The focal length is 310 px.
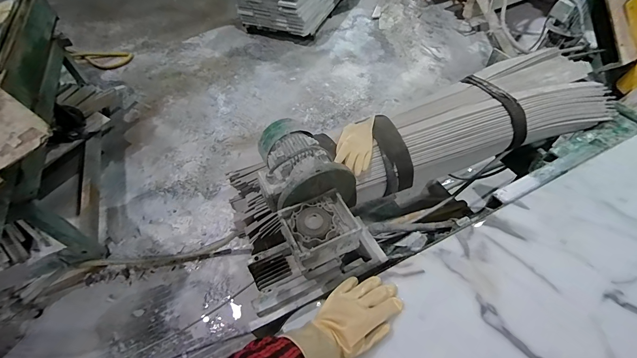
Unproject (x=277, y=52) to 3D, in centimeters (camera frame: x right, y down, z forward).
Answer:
(-33.1, -102.2, 251.4)

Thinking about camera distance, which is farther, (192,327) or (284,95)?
(284,95)

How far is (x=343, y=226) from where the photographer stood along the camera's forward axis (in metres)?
0.656

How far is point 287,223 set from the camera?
2.175 ft

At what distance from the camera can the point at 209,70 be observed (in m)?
2.369

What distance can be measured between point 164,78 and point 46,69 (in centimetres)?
84.9

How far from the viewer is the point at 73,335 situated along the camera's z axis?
1303 millimetres

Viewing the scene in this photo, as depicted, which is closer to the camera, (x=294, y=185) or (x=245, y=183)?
(x=294, y=185)

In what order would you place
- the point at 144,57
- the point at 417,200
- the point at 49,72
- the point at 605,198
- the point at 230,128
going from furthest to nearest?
the point at 144,57, the point at 230,128, the point at 49,72, the point at 417,200, the point at 605,198

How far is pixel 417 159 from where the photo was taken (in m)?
0.934

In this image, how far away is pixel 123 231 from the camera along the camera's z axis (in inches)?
61.63

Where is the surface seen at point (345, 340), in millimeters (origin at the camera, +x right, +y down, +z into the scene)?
(46, 271, 522)

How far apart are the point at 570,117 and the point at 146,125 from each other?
2192 millimetres

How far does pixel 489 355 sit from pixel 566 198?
1.373 ft

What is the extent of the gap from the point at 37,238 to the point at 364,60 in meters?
2.279

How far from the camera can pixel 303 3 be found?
2.338m

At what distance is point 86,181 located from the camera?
154.3 cm

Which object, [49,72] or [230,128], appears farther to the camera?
[230,128]

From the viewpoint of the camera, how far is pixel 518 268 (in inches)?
24.75

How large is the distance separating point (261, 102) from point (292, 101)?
0.214 meters

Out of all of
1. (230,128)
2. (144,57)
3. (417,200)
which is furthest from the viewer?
(144,57)

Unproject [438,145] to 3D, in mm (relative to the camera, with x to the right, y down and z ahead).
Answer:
(362, -101, 935)

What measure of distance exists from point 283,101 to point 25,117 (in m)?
1.378
